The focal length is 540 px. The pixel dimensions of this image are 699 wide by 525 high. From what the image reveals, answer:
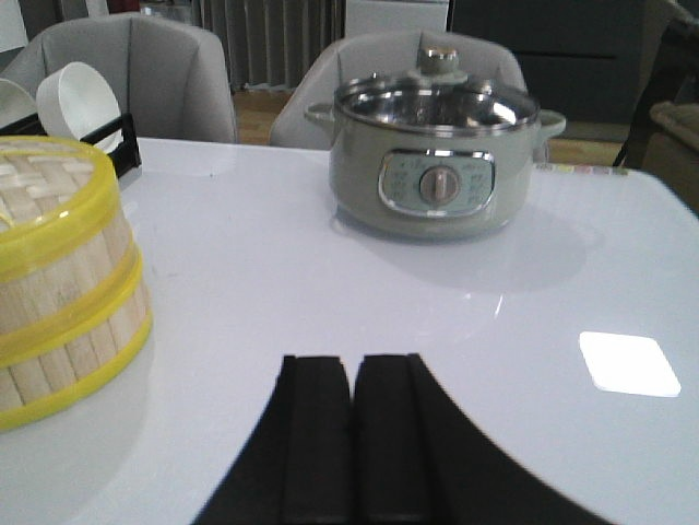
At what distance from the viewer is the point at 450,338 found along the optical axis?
1.526ft

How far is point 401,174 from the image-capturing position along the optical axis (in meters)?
0.559

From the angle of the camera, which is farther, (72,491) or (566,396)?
(566,396)

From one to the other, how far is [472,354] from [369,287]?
132 mm

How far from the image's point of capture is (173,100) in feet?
3.262

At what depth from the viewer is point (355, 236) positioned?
63.2 centimetres

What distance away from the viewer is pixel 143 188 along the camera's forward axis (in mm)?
731

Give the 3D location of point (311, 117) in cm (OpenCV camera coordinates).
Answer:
(-4.1, -15.7, 63.9)

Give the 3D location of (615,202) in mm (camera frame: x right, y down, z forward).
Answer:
(366, -64, 737)

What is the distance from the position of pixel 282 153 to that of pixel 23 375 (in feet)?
1.833

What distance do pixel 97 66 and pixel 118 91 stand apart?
5.5 cm

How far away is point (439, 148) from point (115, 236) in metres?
0.315

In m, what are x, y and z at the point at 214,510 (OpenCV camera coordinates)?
(-0.017, 0.034, 0.071)

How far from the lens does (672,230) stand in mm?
671

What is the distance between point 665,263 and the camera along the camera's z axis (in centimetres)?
60.1

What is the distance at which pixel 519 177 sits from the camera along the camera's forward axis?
23.58 inches

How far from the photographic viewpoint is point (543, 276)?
22.38 inches

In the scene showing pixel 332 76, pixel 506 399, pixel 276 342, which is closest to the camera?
pixel 506 399

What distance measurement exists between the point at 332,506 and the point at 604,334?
1.549 feet

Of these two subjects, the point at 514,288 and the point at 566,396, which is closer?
the point at 566,396

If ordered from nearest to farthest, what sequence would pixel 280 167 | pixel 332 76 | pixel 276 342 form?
pixel 276 342 < pixel 280 167 < pixel 332 76

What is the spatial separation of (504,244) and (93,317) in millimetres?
438
